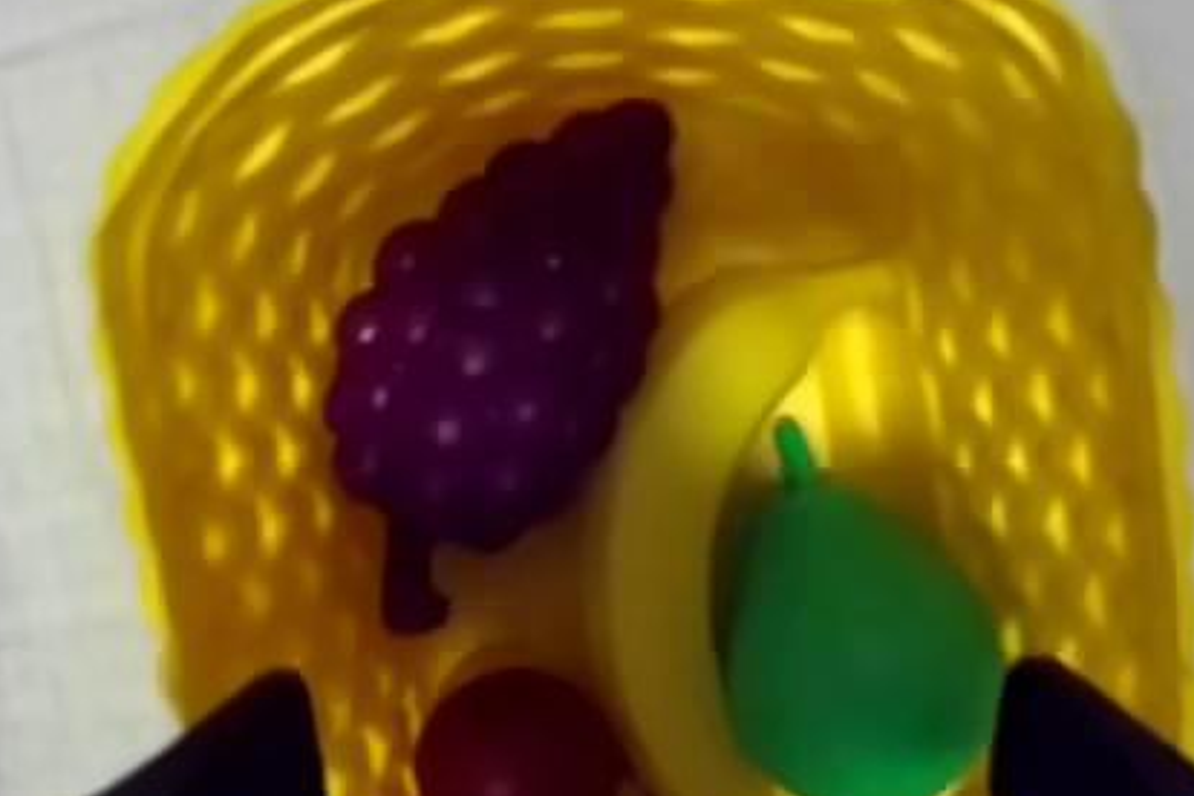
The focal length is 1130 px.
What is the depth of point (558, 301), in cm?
22.6
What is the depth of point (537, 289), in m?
0.225
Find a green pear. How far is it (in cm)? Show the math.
Pixel: (855, 635)
Edges: (733, 558), (974, 765)
Apparent size = sqrt((974 - 733)^2 + (765 - 558)^2) = 318 px
Physical size: about 7.1 cm
Distance from the camera = focal length * physical size / apparent size = 1130 * 7.1 / 318 = 25.2 cm
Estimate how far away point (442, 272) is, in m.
0.225
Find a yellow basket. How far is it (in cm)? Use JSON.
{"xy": [194, 347], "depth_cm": 18.8}
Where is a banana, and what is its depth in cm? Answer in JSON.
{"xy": [667, 534], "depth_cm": 24.4}
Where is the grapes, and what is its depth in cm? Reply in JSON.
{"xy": [491, 347], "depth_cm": 22.4}
